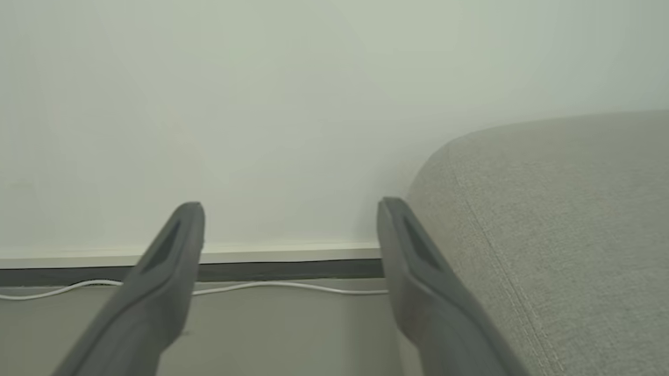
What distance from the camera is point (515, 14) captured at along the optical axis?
0.526 meters

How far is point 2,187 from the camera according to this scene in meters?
0.627

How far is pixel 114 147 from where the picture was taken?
0.599 meters

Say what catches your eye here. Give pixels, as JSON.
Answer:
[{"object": "white cable", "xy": [267, 284]}]

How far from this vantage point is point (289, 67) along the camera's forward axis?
546 millimetres

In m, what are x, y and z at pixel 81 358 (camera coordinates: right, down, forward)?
(-0.039, 0.026, 0.063)

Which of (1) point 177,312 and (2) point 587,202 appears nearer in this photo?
(1) point 177,312

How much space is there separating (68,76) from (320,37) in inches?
13.29

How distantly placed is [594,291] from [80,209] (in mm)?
687

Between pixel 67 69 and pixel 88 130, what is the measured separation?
0.090 m

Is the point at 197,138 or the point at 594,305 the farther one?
the point at 197,138

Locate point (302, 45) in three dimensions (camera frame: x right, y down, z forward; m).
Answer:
(-0.042, -0.178, 0.531)

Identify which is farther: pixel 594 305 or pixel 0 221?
pixel 0 221

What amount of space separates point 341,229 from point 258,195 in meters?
0.148

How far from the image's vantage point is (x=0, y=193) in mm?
634

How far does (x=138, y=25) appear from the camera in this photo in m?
0.504

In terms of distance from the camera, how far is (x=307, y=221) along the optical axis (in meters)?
0.697

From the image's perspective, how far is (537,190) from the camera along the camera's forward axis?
34.1cm
